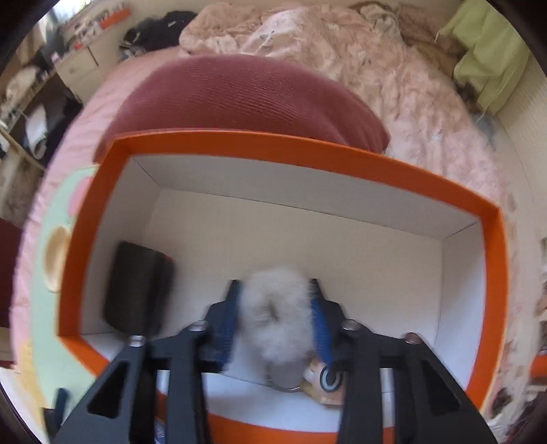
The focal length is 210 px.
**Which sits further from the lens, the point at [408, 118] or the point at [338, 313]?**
point at [408, 118]

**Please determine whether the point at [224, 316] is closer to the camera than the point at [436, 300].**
Yep

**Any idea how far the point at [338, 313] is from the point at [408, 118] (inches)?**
21.2

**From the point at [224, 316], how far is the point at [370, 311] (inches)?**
3.6

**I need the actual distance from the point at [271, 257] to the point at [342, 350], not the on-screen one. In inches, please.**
3.0

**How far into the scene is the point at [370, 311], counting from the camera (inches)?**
4.6

